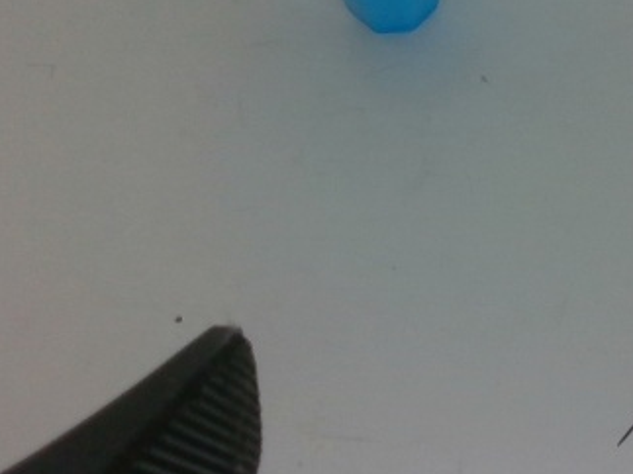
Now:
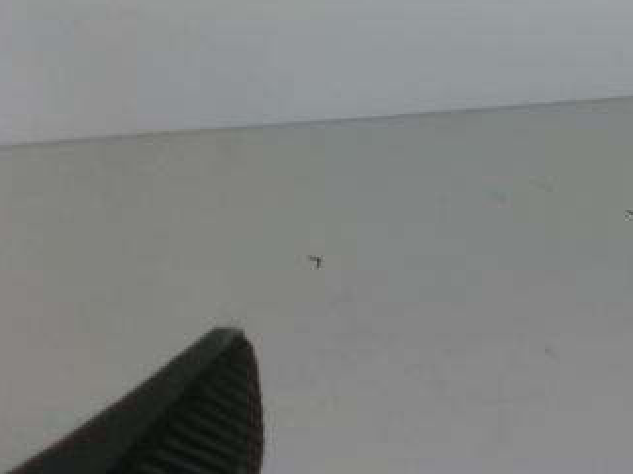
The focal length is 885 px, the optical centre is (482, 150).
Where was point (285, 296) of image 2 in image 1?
[184, 11]
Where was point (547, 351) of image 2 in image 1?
[486, 92]
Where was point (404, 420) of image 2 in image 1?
[325, 164]
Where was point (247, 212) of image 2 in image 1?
out of view
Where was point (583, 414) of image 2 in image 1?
[520, 165]
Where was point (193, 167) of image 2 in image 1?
out of view
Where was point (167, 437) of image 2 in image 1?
on the gripper
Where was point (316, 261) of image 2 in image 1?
out of view
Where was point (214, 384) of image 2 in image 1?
on the gripper
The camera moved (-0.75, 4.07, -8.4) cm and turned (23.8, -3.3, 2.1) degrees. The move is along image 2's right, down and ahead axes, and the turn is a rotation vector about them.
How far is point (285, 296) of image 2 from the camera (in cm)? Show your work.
Match in image 1: (184, 11)
Lens distortion: small
Without the rotation = (184, 11) rotated by (-23.8, 3.3, -2.1) degrees = (236, 395)
Disparity in y = 395 - 296 = 99 px
Pixels from centre = 395 - 150 = 245 px
Depth = (focal length * move down - pixels from centre * move ahead) / disparity = (885 * 4.07 - 245 * (-8.4)) / 99 = (3601.95 - (-2058)) / 99 = 5659.95 / 99 = 57.2 cm
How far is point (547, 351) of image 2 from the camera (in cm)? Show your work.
Match in image 1: (486, 92)
Lens distortion: small
Without the rotation = (486, 92) rotated by (-23.8, 3.3, -2.1) degrees = (545, 472)
Disparity in y = 472 - 351 = 121 px
Pixels from centre = 472 - 150 = 322 px
Depth = (focal length * move down - pixels from centre * move ahead) / disparity = (885 * 4.07 - 322 * (-8.4)) / 121 = (3601.95 - (-2704.8)) / 121 = 6306.75 / 121 = 52.1 cm
